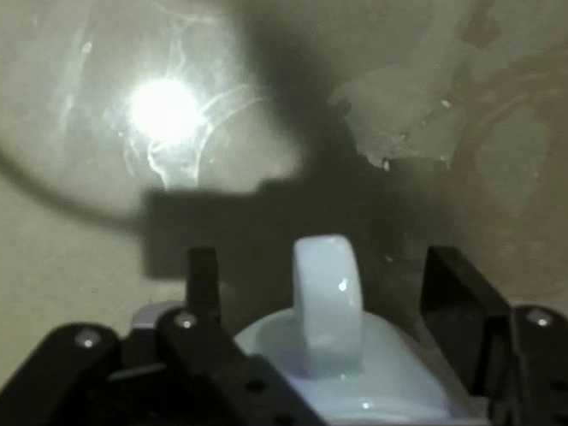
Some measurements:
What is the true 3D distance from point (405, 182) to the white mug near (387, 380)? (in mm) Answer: Around 69 mm
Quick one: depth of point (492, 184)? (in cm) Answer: Around 19.2 cm
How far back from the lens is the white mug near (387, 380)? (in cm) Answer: Around 14.0 cm
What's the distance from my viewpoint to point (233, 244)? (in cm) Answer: Around 19.2 cm
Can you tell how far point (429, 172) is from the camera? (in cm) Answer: Around 18.9 cm
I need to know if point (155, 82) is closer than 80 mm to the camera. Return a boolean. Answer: False
